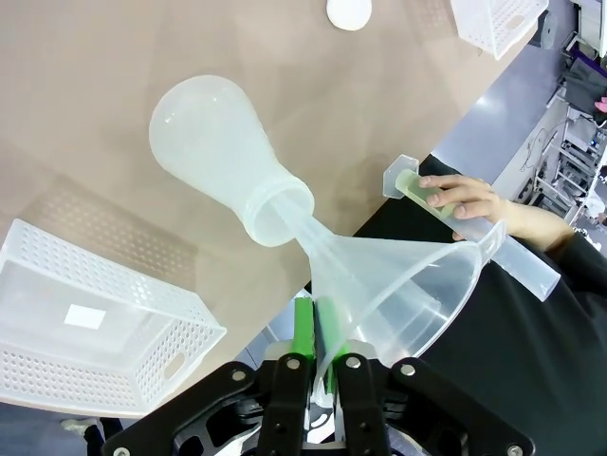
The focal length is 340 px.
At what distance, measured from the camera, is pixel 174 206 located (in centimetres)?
35.5

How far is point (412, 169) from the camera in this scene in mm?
433

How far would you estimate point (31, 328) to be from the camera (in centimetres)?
31.6

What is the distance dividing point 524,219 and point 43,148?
63.0 centimetres

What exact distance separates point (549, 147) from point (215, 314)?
5273mm

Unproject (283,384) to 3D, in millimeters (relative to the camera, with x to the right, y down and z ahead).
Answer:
(-7, 43, 92)

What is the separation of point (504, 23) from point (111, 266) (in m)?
0.644

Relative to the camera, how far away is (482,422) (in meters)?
0.073

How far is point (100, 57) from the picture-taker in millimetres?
223

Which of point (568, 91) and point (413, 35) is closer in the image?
point (413, 35)

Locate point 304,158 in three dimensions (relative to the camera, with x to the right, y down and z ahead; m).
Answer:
(-0.001, -0.094, 0.421)

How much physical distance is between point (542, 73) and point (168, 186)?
3.806 m

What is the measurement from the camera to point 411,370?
96 mm

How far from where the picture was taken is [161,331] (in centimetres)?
45.5

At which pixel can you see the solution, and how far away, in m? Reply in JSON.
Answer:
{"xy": [416, 188], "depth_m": 0.411}

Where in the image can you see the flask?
[212, 143]

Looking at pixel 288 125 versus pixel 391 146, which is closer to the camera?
pixel 288 125

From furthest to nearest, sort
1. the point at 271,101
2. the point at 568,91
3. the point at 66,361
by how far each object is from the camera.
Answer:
the point at 568,91
the point at 66,361
the point at 271,101

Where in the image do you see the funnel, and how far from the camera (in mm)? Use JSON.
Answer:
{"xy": [398, 275], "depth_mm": 123}

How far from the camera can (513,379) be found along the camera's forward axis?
0.386 m
